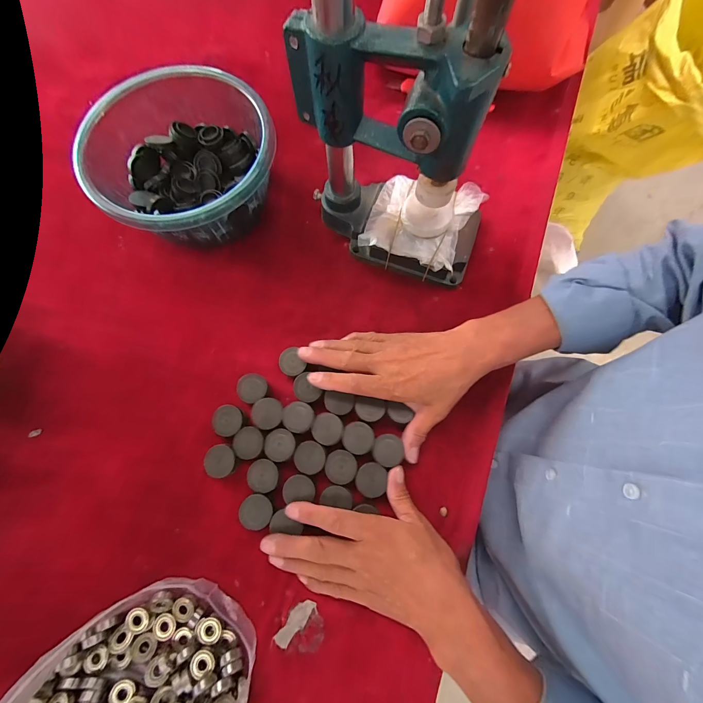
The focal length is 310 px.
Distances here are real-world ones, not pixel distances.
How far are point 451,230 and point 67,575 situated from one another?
21.48 inches

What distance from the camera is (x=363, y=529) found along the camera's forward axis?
28.8 cm

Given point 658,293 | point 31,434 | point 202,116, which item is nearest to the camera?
point 658,293

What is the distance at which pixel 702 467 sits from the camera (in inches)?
7.43

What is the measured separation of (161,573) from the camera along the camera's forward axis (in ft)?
0.989

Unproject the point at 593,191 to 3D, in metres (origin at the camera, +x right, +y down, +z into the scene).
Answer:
(0.763, -0.505, 0.987)

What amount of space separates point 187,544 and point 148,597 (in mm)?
51

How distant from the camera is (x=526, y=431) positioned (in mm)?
357

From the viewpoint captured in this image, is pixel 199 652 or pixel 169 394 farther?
pixel 169 394

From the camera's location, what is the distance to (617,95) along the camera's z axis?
0.759 metres

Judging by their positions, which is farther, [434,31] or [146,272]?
[146,272]

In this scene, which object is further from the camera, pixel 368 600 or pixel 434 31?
pixel 368 600

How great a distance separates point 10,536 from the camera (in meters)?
0.327

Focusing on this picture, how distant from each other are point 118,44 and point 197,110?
0.877 feet

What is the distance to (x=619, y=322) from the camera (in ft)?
0.975

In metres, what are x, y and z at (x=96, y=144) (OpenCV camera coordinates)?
(-0.309, -0.251, 0.379)

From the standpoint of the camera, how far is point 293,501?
1.016 feet

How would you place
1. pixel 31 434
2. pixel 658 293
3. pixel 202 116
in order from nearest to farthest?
pixel 658 293 < pixel 31 434 < pixel 202 116

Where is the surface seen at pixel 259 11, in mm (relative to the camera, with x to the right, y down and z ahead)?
(-150, -555, 511)

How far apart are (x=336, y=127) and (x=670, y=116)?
83.5cm

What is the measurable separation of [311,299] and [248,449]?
0.623 ft

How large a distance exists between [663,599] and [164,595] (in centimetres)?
38.6

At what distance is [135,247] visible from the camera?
408 mm
